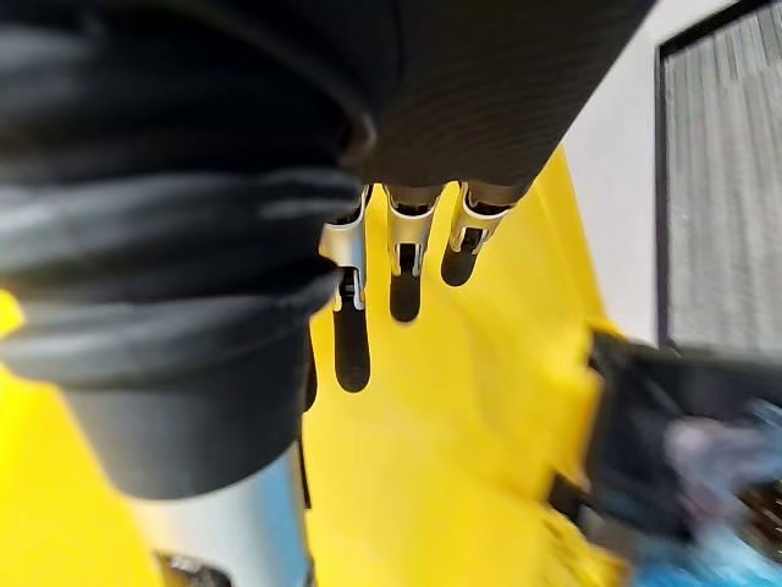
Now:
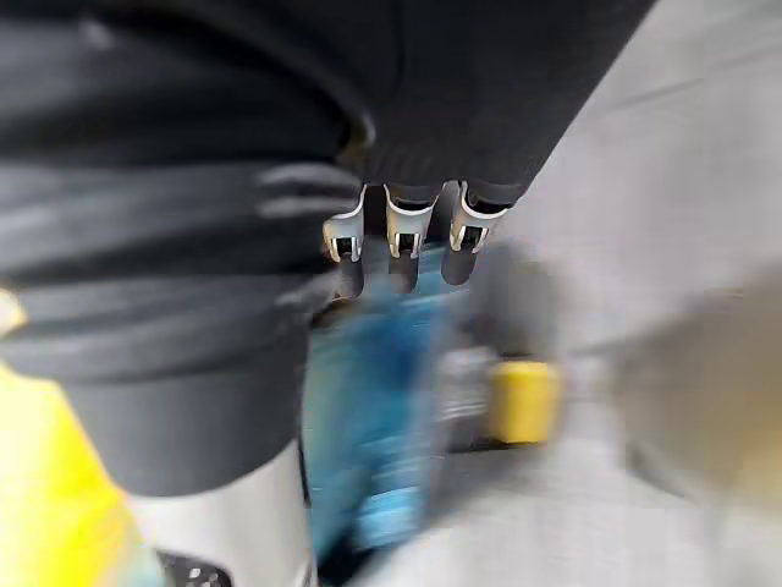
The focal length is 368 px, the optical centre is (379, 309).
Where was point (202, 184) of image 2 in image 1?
on the gripper
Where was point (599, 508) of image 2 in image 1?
out of view
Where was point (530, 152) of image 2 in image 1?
on the gripper
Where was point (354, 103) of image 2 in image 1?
on the gripper
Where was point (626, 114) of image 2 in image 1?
out of view
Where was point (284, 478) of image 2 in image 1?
on the gripper
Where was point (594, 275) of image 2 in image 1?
out of view
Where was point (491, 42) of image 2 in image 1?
on the gripper
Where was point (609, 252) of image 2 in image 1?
out of view
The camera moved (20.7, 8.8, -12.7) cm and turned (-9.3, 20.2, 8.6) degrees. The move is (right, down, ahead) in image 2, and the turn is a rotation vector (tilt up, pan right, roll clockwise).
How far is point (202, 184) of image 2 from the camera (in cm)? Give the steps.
In image 1: it moves with the camera, so can't triangulate
Estimated depth ~ 4.4 cm
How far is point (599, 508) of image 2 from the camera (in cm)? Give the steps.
In image 1: out of view, so can't triangulate
Estimated depth ~ 49.3 cm
